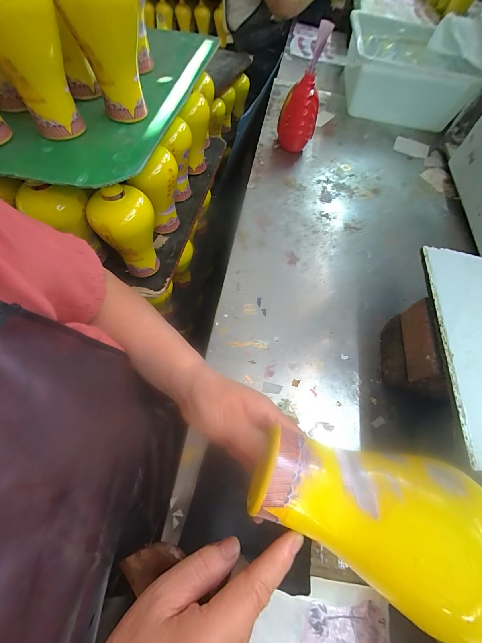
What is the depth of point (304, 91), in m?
0.561
